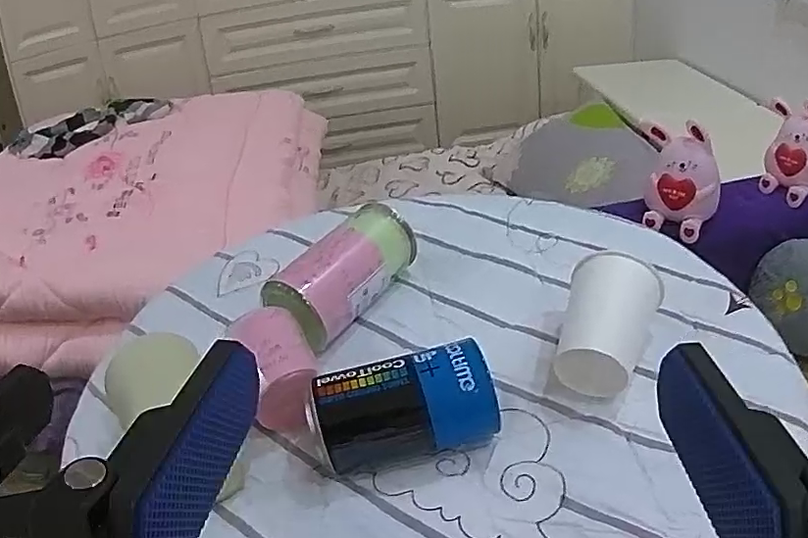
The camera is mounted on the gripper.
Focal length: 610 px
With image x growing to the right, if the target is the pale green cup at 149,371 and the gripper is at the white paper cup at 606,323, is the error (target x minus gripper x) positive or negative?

negative

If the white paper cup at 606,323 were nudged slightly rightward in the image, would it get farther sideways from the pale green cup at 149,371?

yes

